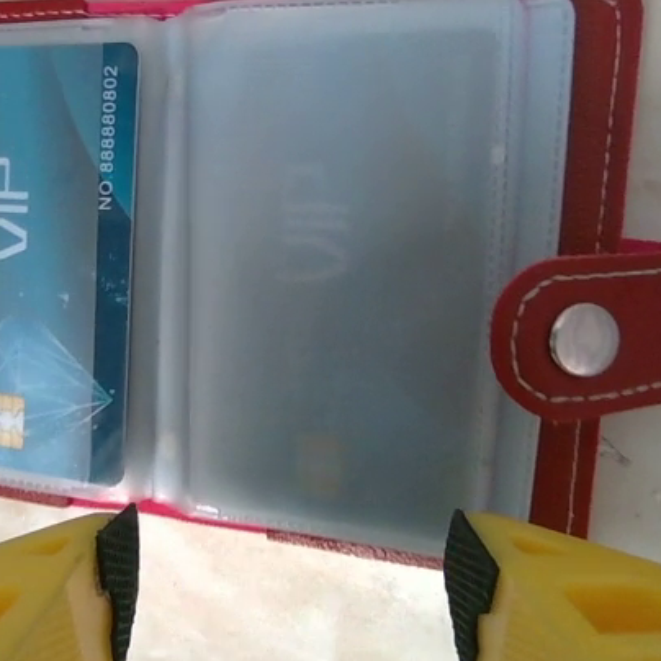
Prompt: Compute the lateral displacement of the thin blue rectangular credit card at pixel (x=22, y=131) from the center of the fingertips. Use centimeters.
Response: 5.3 centimeters left

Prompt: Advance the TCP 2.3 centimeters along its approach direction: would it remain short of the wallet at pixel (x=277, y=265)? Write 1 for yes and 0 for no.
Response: 1

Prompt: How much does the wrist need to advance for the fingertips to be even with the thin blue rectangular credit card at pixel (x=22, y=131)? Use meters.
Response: 0.060 meters

